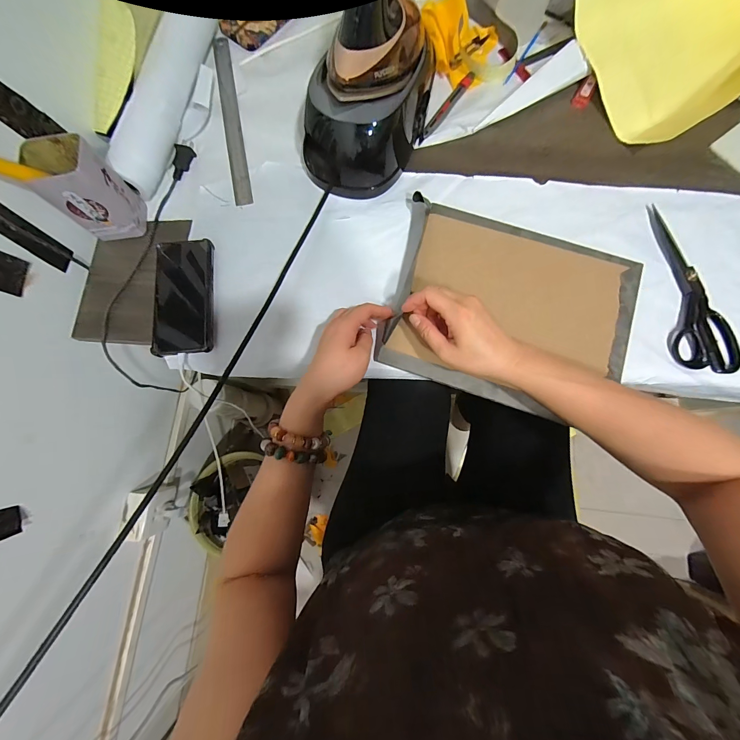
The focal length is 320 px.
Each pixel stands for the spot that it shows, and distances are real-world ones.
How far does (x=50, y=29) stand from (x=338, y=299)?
1.587ft

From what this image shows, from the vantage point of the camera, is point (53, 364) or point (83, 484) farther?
point (83, 484)

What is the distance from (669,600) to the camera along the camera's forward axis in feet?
0.633

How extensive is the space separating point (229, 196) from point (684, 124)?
2.147ft

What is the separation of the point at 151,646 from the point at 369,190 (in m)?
1.014

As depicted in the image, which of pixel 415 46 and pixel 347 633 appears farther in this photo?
pixel 415 46

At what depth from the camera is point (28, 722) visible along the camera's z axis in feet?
1.543

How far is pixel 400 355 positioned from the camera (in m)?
0.423

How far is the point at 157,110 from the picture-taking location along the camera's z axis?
47.2cm

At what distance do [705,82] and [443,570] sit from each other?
0.788 metres

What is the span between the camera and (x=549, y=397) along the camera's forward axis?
341mm

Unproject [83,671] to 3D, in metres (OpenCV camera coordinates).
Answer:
(-0.496, 0.523, 0.560)

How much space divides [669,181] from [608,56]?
0.706 ft

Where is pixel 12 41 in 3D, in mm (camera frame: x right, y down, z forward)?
(-407, -375, 368)

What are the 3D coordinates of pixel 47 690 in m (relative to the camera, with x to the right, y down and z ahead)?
(-0.495, 0.492, 0.496)

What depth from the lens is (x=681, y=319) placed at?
441mm

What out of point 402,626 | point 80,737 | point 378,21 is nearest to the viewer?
point 402,626

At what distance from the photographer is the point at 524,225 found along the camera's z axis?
0.470m

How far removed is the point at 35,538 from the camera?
45.1cm

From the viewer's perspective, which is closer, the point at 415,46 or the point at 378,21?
the point at 378,21

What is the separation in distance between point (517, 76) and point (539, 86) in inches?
2.01

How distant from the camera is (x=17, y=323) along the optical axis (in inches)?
15.86

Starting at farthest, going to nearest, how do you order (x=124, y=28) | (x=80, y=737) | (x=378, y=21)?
(x=80, y=737) → (x=124, y=28) → (x=378, y=21)
